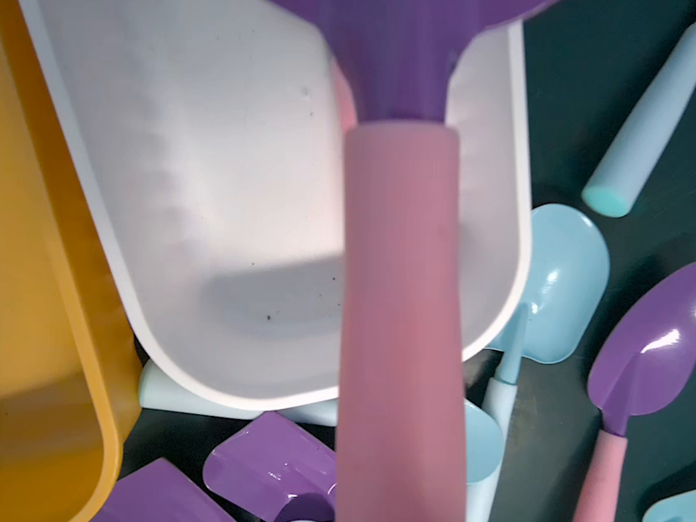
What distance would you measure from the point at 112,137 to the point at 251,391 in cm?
11.0

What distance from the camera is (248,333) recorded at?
0.222 metres

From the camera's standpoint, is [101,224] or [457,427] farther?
[101,224]

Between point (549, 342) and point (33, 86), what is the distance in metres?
0.264

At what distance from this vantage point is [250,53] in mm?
210

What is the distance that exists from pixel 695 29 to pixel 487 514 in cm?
28.4

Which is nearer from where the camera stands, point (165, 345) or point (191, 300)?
point (165, 345)

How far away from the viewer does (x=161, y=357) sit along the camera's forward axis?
17.5 centimetres

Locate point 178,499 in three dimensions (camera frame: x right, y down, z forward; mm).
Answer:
(-91, 123, 235)

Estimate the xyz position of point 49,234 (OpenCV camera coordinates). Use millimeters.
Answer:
(-102, -7, 163)

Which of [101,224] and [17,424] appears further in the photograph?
[17,424]

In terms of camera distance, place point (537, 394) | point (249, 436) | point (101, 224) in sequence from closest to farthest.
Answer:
point (101, 224), point (249, 436), point (537, 394)

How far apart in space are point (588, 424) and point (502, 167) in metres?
0.197

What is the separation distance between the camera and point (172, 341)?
0.597ft

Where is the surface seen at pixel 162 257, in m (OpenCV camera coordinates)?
(-0.079, 0.000, 0.196)

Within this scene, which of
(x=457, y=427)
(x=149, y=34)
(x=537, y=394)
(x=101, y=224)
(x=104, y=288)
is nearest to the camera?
(x=457, y=427)

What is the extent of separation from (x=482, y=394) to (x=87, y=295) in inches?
8.33

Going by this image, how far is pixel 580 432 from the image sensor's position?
266 mm

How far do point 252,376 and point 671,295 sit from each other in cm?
24.6

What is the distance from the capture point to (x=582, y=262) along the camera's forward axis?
0.227 m

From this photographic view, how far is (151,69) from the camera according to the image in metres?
0.210

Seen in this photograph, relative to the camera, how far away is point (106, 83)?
186 mm

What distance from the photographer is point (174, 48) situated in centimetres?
20.9
